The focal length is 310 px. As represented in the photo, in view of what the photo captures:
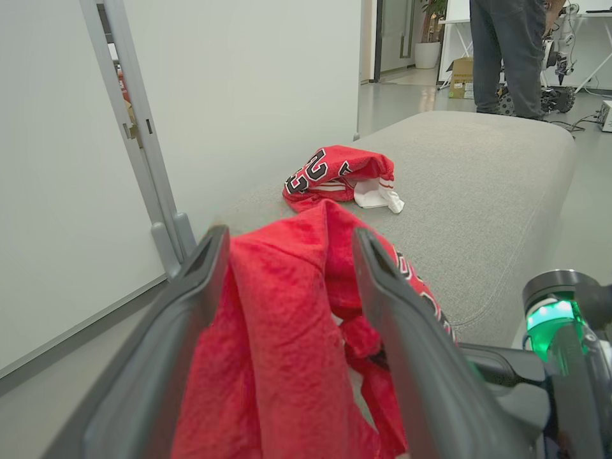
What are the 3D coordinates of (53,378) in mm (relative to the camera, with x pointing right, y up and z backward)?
(-590, -352, -678)

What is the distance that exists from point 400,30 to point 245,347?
205.18 inches

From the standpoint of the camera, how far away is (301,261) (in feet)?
0.402

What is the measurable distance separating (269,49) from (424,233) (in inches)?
29.69

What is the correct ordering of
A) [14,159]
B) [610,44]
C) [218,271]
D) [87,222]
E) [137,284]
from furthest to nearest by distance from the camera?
1. [610,44]
2. [137,284]
3. [87,222]
4. [14,159]
5. [218,271]

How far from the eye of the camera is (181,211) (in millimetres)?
858

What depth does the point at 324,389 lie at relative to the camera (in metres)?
0.115

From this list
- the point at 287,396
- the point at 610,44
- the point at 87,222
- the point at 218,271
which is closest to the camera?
the point at 218,271

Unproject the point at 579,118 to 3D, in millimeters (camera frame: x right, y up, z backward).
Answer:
(1862, 759, -2174)

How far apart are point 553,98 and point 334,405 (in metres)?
3.008

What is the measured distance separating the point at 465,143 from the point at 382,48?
4.037 metres

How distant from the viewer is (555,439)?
131 millimetres

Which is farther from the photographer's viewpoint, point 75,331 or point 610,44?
point 610,44

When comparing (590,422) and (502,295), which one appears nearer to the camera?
(590,422)

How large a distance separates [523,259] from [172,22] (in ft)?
2.801

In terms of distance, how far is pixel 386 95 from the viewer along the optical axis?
3.626 meters

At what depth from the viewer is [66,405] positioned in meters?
0.617

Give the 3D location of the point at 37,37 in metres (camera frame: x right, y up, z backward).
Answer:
(-0.489, 0.351, -0.502)

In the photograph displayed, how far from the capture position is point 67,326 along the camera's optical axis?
2.315ft

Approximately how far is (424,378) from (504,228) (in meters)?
0.557

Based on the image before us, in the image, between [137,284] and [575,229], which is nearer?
[137,284]

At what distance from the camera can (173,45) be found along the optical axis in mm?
700

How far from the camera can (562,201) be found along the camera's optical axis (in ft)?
2.406
